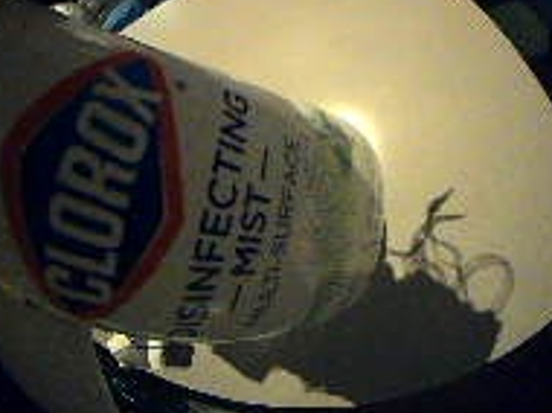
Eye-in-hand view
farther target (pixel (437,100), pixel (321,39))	pixel (321,39)
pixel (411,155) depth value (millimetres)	184
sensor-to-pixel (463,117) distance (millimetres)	161
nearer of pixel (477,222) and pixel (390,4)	pixel (477,222)
